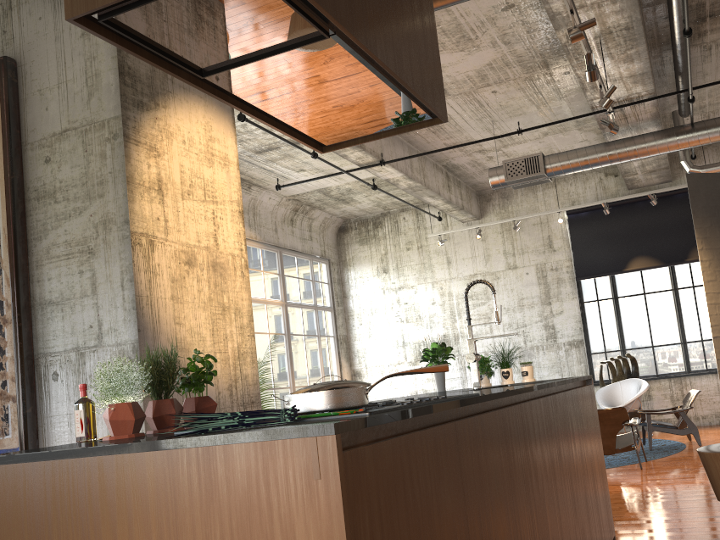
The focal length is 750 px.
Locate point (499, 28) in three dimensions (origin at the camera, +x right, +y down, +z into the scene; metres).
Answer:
(1.59, -2.76, 8.69)

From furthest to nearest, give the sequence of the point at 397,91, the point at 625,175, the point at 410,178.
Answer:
the point at 625,175
the point at 410,178
the point at 397,91

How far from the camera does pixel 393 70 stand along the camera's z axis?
288cm

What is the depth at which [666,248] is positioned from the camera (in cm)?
1431

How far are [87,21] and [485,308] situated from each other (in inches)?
547

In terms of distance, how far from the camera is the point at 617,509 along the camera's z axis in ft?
22.1

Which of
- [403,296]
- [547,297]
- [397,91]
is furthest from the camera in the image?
[403,296]

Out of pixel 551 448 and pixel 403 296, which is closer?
pixel 551 448

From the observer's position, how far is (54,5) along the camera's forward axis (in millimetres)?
5962

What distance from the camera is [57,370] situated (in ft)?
18.3

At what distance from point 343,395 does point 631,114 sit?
362 inches

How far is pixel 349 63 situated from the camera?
2804 mm

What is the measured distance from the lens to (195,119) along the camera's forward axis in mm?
6417

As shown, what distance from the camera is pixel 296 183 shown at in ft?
38.4

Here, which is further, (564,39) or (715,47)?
(715,47)

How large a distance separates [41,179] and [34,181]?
0.08 m

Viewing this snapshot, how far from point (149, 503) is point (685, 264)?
14096 mm

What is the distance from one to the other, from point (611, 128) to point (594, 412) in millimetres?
3290

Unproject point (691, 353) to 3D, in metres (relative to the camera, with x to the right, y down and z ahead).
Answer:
(6.29, 1.57, 14.04)

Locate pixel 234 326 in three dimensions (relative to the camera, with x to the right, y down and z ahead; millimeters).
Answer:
(-1067, 485, 6410)

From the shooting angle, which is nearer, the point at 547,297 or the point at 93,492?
the point at 93,492

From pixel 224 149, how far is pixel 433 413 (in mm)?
4769

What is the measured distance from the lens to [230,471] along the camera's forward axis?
5.96 ft
